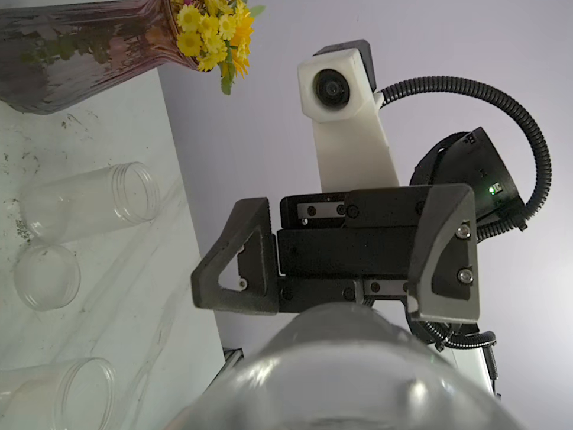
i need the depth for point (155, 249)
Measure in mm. 683 mm.
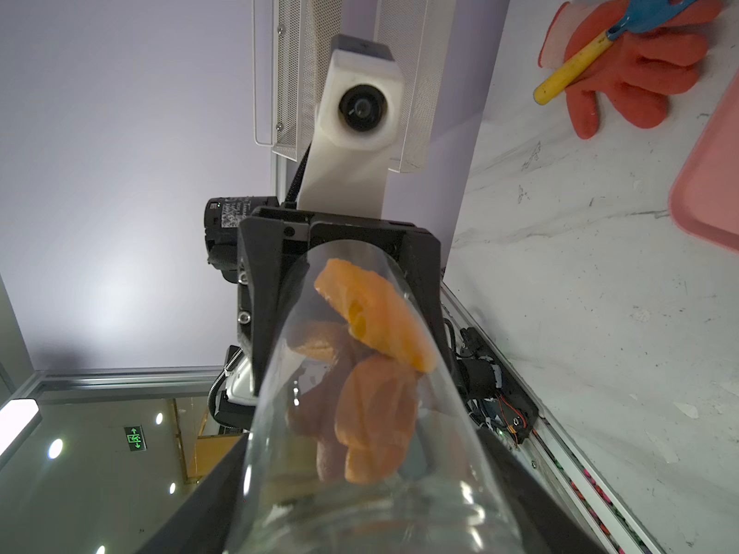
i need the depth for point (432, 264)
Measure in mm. 165 mm.
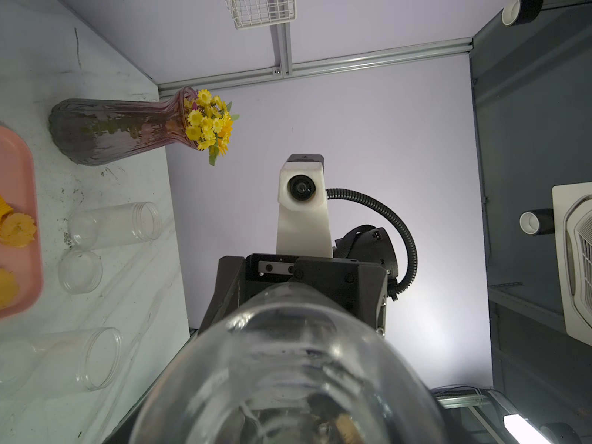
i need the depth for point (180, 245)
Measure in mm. 812 mm.
